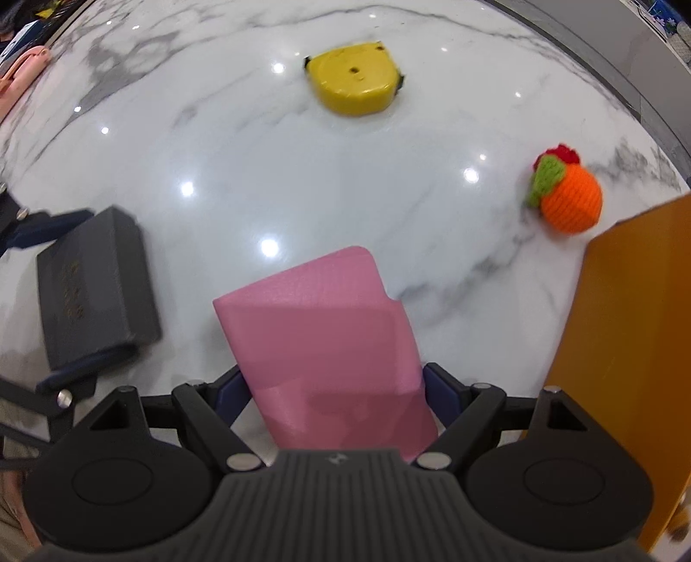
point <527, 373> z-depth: 16 cm
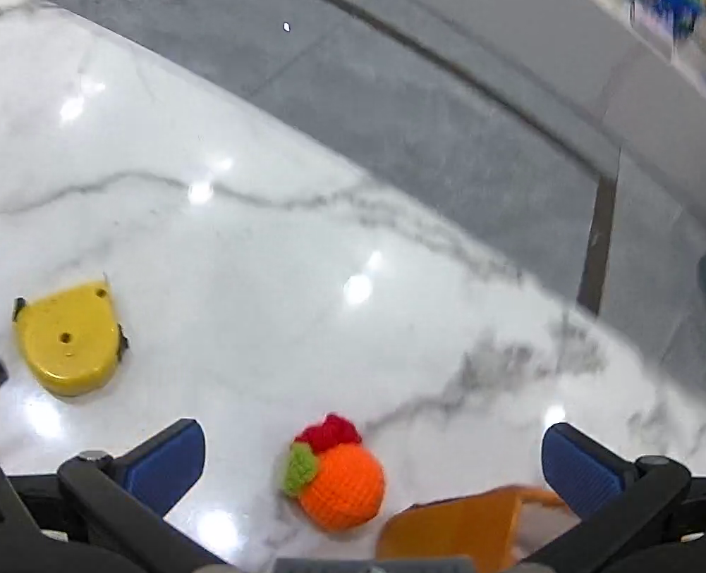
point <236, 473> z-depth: 24 cm
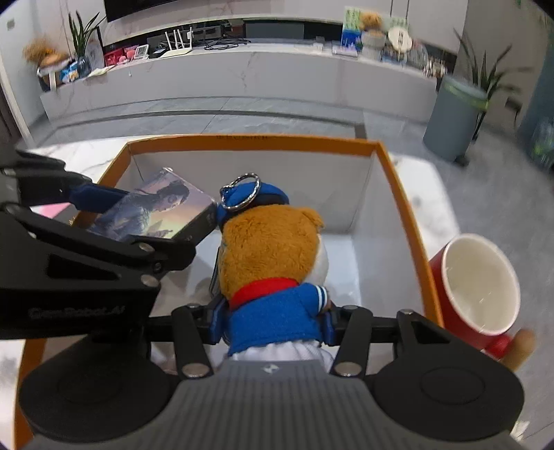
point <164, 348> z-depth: 20 cm
